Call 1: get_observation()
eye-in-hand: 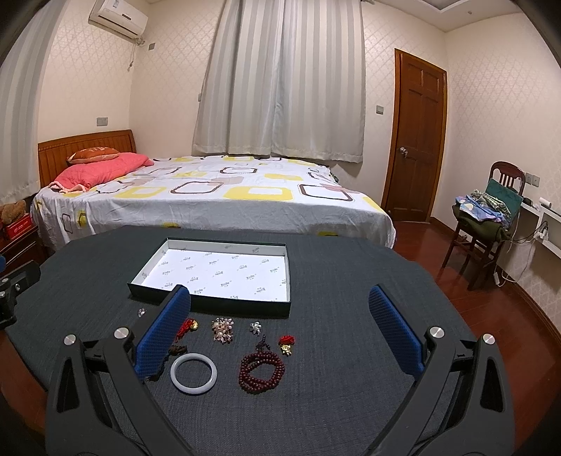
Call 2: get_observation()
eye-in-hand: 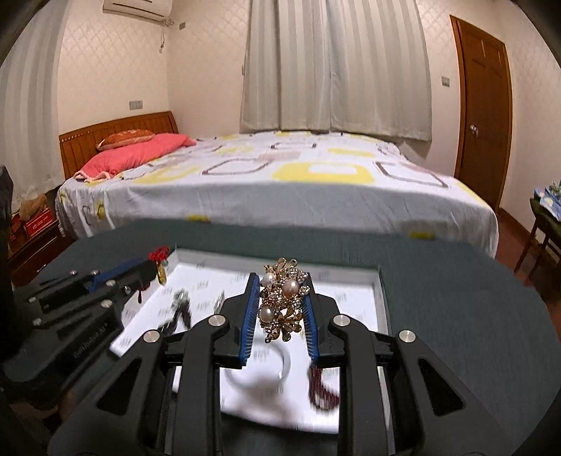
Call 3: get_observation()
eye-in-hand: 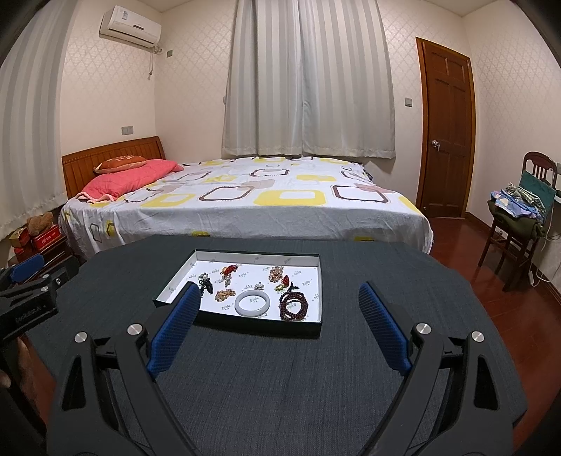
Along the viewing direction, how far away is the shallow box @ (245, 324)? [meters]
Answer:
~0.336 m
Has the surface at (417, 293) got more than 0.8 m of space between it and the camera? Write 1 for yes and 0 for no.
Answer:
0
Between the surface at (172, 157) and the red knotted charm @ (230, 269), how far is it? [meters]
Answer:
~2.189 m
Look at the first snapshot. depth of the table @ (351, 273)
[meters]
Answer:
~0.502 m
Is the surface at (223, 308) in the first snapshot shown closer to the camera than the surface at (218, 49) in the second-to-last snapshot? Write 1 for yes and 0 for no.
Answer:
1
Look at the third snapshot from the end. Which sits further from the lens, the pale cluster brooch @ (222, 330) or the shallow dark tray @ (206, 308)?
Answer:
the shallow dark tray
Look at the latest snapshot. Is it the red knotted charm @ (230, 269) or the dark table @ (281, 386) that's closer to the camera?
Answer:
the dark table
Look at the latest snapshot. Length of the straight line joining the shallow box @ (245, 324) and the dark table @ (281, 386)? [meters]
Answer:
~0.124 m
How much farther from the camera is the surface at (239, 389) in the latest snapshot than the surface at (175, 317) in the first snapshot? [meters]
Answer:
0.148 m
